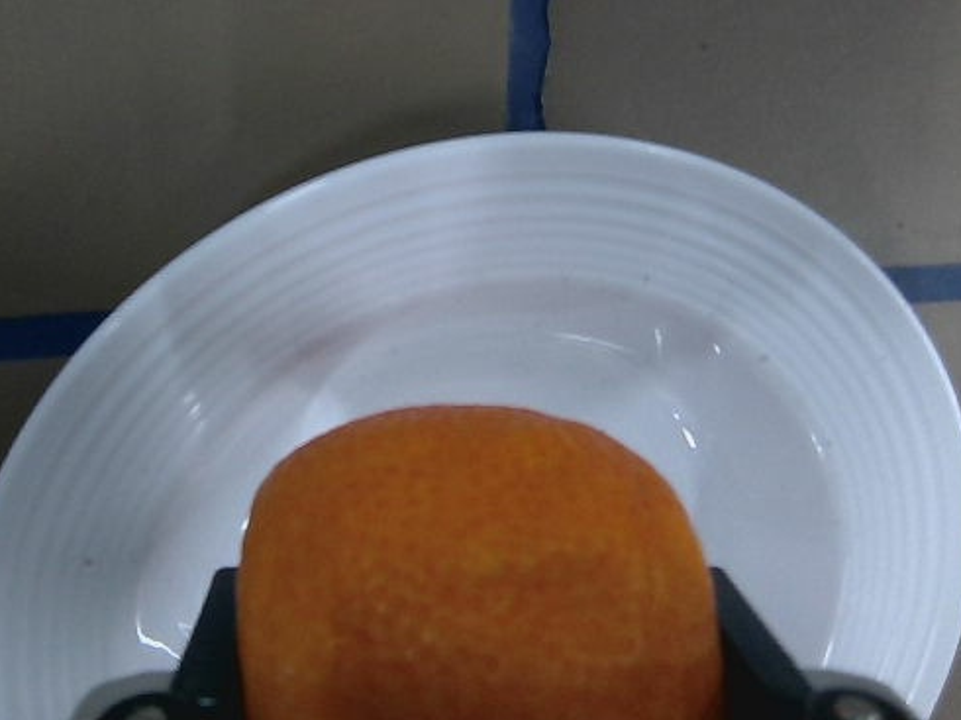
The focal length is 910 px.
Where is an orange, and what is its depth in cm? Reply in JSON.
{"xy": [473, 579], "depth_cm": 12.3}
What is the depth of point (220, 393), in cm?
17.8
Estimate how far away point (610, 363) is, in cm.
20.3
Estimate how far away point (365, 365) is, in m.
0.19
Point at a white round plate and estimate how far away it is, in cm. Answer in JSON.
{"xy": [634, 289], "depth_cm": 18.9}
